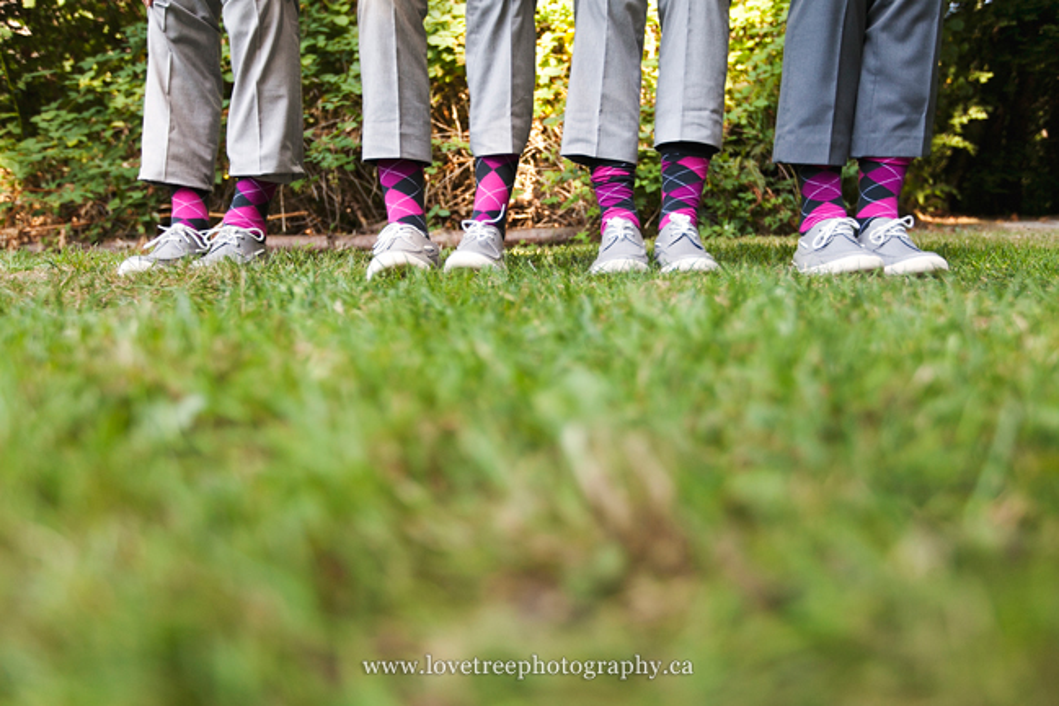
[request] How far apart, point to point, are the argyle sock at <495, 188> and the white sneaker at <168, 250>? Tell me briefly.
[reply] 0.70 m
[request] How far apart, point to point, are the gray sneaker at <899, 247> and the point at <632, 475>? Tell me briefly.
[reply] 1.12 m
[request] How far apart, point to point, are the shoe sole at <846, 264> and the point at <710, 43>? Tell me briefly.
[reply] 0.51 m
